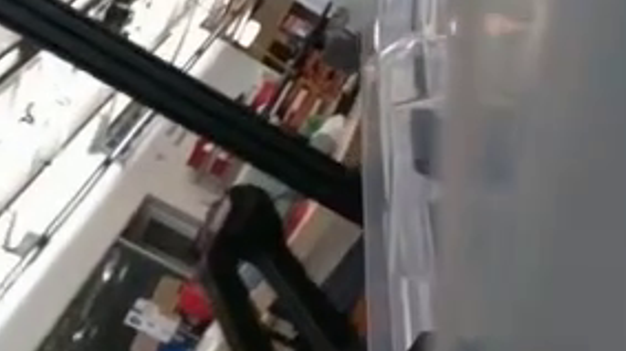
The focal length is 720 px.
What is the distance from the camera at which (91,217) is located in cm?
419.8

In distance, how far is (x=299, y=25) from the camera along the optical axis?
431.9cm

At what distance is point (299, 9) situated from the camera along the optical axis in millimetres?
4354

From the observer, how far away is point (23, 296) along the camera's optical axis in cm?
408.0

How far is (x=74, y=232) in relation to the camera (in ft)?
13.682

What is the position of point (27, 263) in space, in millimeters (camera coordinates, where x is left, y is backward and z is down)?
(1525, -4108, 490)

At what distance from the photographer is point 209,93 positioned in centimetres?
61.2

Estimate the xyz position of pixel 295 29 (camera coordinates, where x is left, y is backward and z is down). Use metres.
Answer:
(0.083, -4.313, -0.838)

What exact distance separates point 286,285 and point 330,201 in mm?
217

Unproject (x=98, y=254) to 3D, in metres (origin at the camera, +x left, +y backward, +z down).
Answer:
(1.176, -4.182, 0.453)

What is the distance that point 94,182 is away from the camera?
422.4 cm

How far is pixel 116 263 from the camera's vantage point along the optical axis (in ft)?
13.696

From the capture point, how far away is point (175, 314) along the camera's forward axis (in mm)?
2063
